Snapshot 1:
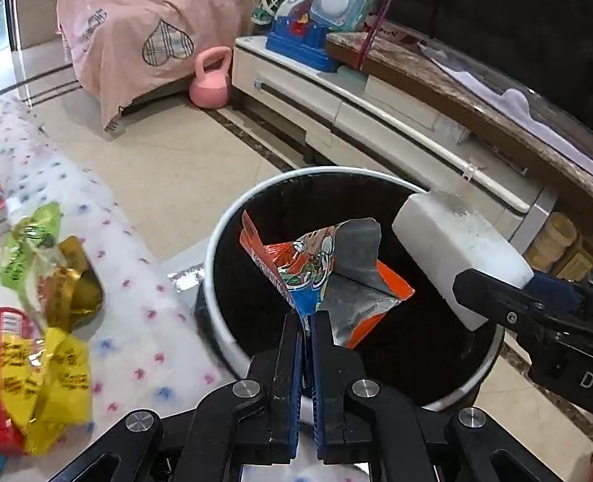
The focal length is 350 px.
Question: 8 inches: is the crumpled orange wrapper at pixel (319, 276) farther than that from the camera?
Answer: no

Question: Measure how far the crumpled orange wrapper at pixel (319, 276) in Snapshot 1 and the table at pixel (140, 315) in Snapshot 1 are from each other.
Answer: ~4.8 inches

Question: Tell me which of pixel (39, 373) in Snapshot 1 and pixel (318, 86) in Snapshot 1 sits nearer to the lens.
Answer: pixel (39, 373) in Snapshot 1

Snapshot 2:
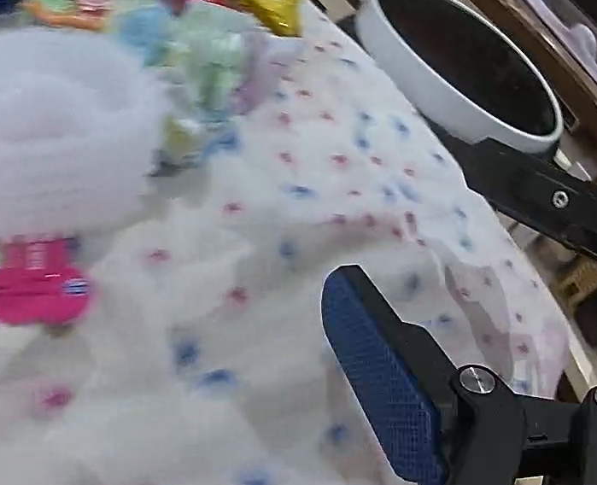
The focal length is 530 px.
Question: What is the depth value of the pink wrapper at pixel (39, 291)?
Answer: Approximately 6.2 inches.

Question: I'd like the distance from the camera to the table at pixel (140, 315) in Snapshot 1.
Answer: Estimated at 7.8 inches.

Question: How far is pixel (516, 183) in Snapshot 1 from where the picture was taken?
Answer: 28.2 inches from the camera.

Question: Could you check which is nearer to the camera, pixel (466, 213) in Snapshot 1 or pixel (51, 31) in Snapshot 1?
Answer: Pixel (466, 213) in Snapshot 1 is closest.

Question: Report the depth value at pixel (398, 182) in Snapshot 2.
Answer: About 11.7 inches.

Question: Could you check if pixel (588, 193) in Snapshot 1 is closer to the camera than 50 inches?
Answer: yes

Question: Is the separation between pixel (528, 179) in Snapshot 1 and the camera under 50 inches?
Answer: yes

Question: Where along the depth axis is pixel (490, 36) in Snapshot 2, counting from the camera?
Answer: 18.8 inches from the camera.

